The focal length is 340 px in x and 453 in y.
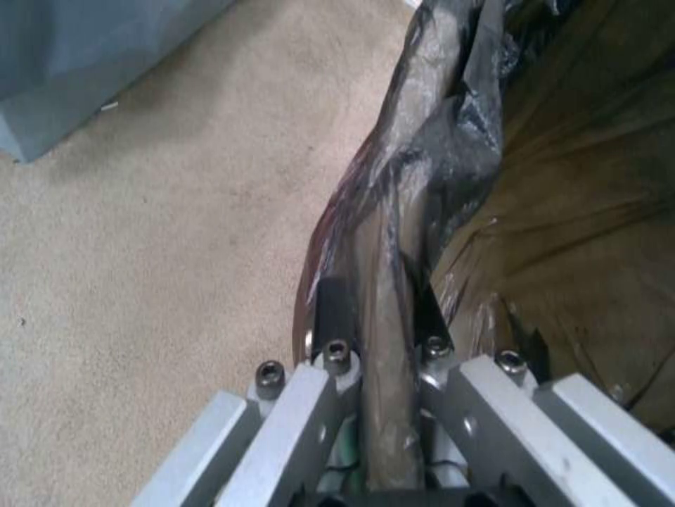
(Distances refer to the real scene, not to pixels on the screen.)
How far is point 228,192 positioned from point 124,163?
0.400 feet

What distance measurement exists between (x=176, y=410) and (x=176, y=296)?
0.296 ft

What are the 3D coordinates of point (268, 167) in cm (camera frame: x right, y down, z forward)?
(-9.2, -9.2, 46.9)

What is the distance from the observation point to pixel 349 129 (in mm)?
551

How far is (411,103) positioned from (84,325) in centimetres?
34.5

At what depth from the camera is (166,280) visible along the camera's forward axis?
365 mm

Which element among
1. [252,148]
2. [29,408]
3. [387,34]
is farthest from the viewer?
[387,34]

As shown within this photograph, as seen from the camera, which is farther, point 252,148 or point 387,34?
point 387,34

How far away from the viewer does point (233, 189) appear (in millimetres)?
437

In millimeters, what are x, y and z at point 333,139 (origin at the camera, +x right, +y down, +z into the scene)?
(-4, -138, 529)

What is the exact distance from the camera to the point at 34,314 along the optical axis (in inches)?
12.39

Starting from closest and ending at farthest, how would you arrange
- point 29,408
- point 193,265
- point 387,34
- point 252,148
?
point 29,408 < point 193,265 < point 252,148 < point 387,34

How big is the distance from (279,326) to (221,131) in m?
0.228

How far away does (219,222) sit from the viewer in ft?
1.356

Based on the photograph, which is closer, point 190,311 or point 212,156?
point 190,311

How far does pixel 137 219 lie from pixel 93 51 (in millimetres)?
136

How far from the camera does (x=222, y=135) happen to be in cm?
46.8

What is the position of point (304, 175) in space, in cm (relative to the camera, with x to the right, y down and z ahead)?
(-4.4, -8.7, 48.3)

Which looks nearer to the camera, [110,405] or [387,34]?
[110,405]

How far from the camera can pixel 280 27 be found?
23.81 inches

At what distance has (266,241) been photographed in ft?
1.382

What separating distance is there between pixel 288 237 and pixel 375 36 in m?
0.426

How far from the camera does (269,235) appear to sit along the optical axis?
42.6cm
